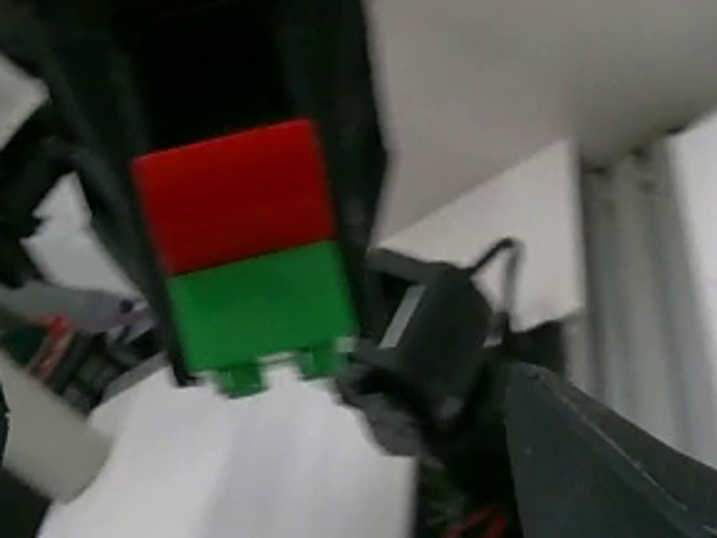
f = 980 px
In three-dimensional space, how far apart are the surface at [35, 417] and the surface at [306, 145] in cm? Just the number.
80.2

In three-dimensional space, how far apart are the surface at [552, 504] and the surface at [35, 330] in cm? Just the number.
271.5

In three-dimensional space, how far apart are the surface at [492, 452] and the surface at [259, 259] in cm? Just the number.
36.0

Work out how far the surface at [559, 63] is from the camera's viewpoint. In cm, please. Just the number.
72.3

